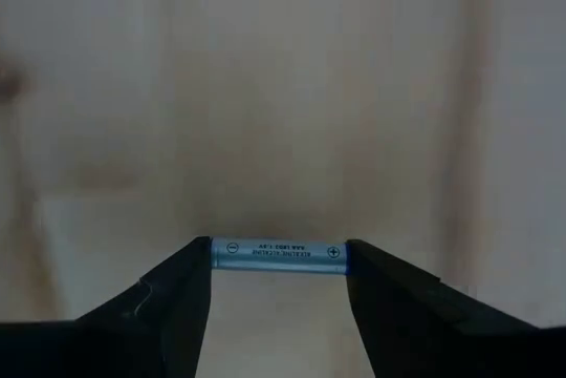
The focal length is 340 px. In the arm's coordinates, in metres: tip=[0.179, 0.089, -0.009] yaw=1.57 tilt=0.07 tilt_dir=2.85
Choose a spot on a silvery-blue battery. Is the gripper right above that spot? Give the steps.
Silvery-blue battery: at (238, 253)
Where the gripper would land: (278, 249)
Offset right in the picture ≈ -0.013 m
Offset up in the picture ≈ 0.003 m
Picture right, in the arm's axes = (cos(yaw), sin(yaw)) = (cos(1.57), sin(1.57)) = (0.001, 1.000)
Picture up, in the arm's axes = (-sin(yaw), cos(yaw)) = (-1.000, 0.001)
Move = offset right × picture right + offset up × picture up = -0.013 × (0.001, 1.000) + 0.003 × (-1.000, 0.001) = (-0.003, -0.013) m
Target = tip + move = (0.179, 0.089) + (-0.003, -0.013) = (0.176, 0.076) m
Distance to move = √((-0.003)² + (-0.013)²) = 0.013 m
Lined up (within 0.02 m)? 0.013 < 0.02, so yes
